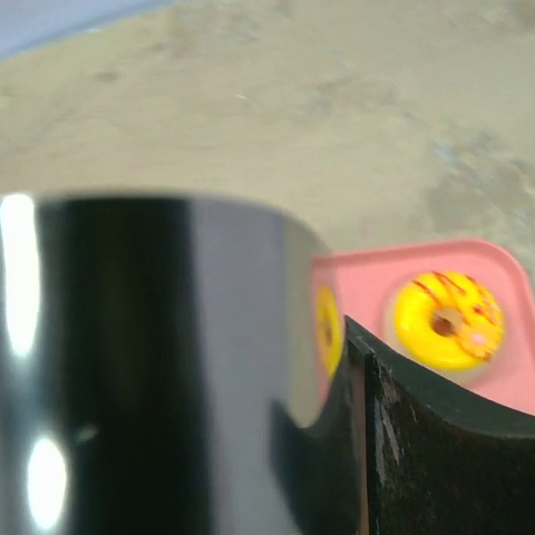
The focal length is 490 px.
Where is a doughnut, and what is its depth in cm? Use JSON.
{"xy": [445, 314], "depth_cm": 28.5}
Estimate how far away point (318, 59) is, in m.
0.416
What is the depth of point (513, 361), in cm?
29.3
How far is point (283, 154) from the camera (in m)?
0.384
